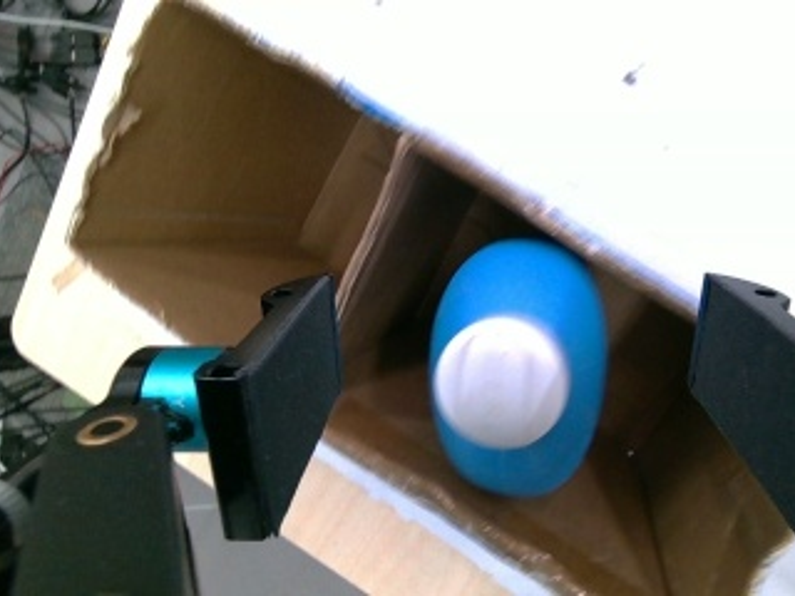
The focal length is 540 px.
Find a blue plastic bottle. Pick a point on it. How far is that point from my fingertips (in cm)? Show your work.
Where the fingertips would meet: at (515, 334), depth ≈ 11.4 cm
Blue plastic bottle: at (517, 346), depth ≈ 12.7 cm
Ahead = object depth - fingertip depth = 12.7 - 11.4 = 1.3 cm
Right of the fingertips ≈ 0.2 cm
Down from the fingertips ≈ 0.4 cm
Total distance = sqrt(ahead^2 + right^2 + down^2) = sqrt(1.3^2 + 0.2^2 + 0.4^2) = 1.4 cm
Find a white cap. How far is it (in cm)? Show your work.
Location: (500, 373)
Edges: (455, 336), (548, 429)
Apparent size = sqrt((548 - 455)^2 + (429 - 336)^2) = 132 px
Physical size ≈ 3.2 cm
Distance from the camera = focal length * physical size / apparent size = 540 * 3.2 / 132 = 13.1 cm
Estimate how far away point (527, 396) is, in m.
0.128
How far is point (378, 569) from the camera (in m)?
0.390
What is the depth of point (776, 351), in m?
0.081
